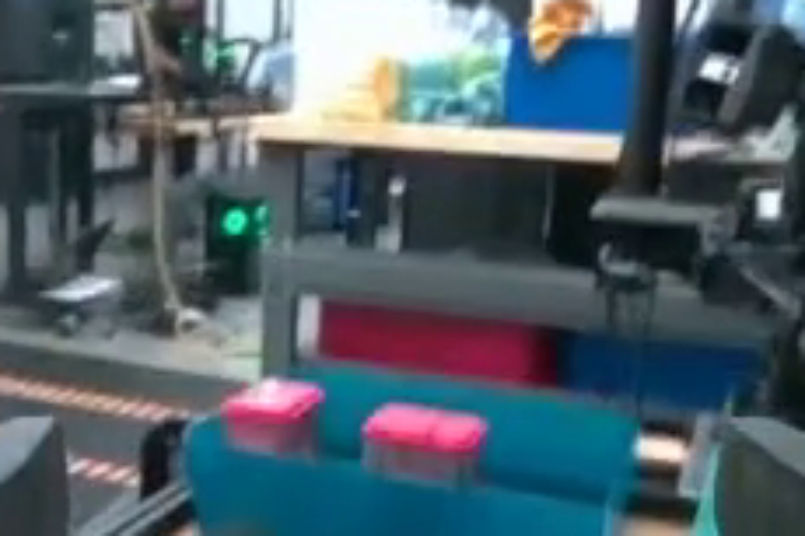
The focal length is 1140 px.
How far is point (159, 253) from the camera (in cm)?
473.0
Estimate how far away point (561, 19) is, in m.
2.361
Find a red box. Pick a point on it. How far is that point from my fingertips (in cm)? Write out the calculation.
Where the fingertips would meet: at (390, 486), depth: about 11.0 cm
Red box: at (421, 439), depth: about 65.0 cm
Ahead = object depth - fingertip depth = 65.0 - 11.0 = 54.0 cm
Right of the fingertips: about 6.8 cm
Down from the fingertips: about 6.8 cm
Straight-line distance = sqrt(ahead^2 + right^2 + down^2) = sqrt(54.0^2 + 6.8^2 + 6.8^2) = 54.8 cm
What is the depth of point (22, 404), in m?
3.619
